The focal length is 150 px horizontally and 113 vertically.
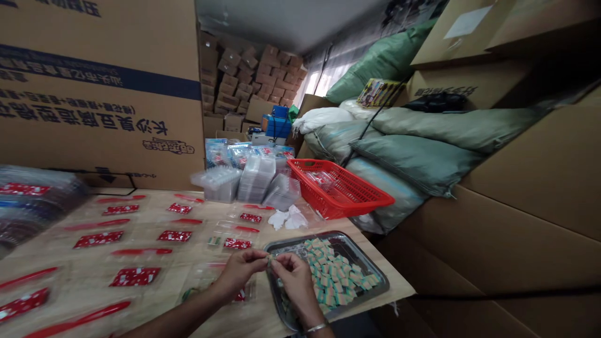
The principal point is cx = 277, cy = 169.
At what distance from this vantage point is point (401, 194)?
0.64 metres

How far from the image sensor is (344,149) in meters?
0.87

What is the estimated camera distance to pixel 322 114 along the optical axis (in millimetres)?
1146

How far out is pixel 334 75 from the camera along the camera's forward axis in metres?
2.67

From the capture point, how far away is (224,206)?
22.38 inches

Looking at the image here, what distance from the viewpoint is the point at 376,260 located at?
466mm

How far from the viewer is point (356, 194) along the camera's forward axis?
749 mm

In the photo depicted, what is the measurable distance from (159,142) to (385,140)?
0.91 metres

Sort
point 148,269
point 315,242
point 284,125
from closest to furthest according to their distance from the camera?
point 148,269 → point 315,242 → point 284,125

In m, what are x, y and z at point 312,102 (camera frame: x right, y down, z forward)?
(0.308, -0.781, 1.311)

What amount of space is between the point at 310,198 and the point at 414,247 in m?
0.61

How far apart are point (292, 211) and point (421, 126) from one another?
29.90 inches

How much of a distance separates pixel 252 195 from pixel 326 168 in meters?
0.53

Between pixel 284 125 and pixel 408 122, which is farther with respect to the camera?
pixel 284 125

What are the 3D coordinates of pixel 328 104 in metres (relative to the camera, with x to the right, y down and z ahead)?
(0.438, -0.743, 1.273)

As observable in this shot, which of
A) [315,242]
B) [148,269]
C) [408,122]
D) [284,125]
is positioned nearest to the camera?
[148,269]

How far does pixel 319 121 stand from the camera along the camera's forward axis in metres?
1.13

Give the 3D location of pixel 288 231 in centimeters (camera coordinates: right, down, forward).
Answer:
(3.7, 27.6, 50.0)

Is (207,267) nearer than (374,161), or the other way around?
(207,267)

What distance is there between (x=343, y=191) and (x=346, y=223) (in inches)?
10.80

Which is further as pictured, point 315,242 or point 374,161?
point 374,161

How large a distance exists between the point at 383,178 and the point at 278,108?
59.46 inches

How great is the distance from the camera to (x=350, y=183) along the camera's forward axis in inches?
31.29
